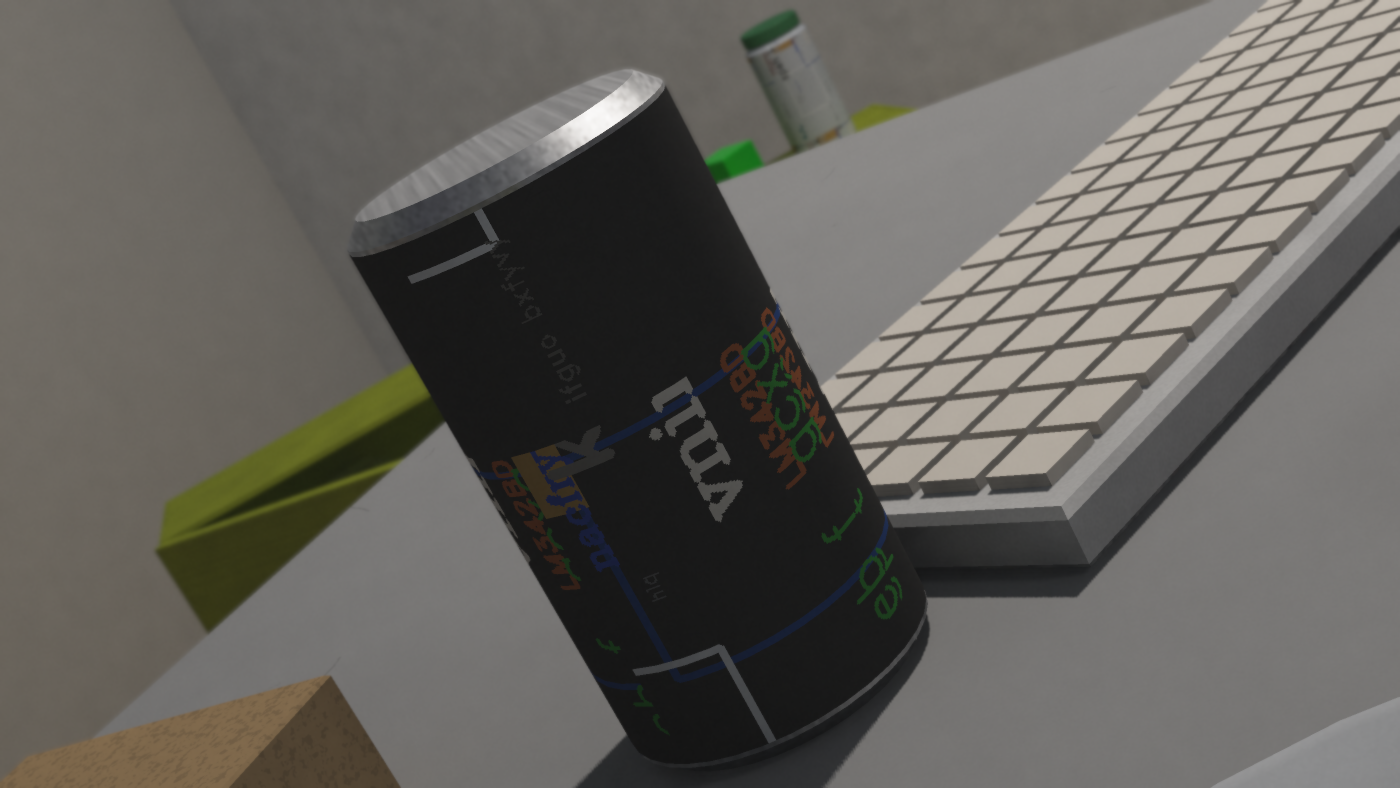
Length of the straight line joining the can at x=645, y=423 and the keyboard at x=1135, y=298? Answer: 15.1 centimetres
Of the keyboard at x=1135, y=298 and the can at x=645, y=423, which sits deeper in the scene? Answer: the keyboard
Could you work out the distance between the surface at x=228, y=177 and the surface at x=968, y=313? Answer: 357.1 centimetres
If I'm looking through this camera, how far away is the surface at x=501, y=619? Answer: 49.9 centimetres
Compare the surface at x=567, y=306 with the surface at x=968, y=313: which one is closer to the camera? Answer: the surface at x=567, y=306
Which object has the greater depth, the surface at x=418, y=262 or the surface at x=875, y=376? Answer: the surface at x=875, y=376
